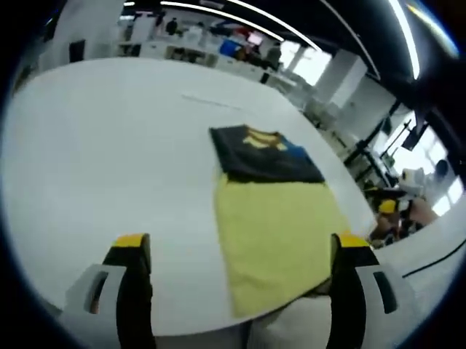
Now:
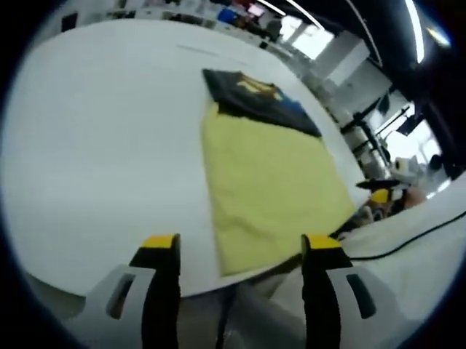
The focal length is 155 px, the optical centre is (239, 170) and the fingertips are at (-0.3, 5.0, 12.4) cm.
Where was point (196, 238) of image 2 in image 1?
[211, 283]
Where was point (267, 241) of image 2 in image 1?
[274, 289]
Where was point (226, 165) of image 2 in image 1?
[237, 233]
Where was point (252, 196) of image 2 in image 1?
[259, 257]
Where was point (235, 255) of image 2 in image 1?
[245, 302]
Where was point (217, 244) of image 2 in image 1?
[230, 289]
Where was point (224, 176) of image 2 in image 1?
[236, 244]
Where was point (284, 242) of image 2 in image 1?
[289, 289]
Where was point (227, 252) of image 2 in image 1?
[238, 298]
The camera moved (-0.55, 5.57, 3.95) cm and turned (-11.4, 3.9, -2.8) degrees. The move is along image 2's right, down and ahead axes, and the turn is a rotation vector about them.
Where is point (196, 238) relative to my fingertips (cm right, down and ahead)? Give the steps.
In image 1: (211, 283)
Lens distortion: too large to triangulate
Depth by eye ≈ 13.4 cm
Right of the camera ≈ -4.1 cm
Down from the camera ≈ 6.4 cm
From the fingertips = (right, down, depth) − fingertips = (-4.1, 6.4, 13.4) − (-0.3, 5.0, 12.4) = (-3.8, 1.4, 1.0) cm
Would the fingertips close on that exact spot? maybe
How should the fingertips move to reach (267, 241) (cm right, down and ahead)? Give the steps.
In image 1: (274, 289)
Lens distortion: too large to triangulate
Depth by eye ≈ 16.7 cm
Right of the camera ≈ 3.3 cm
Down from the camera ≈ 8.3 cm
From the fingertips = (right, down, depth) − fingertips = (3.3, 8.3, 16.7) − (-0.3, 5.0, 12.4) = (3.6, 3.3, 4.3) cm
Would the fingertips close on that exact spot? no
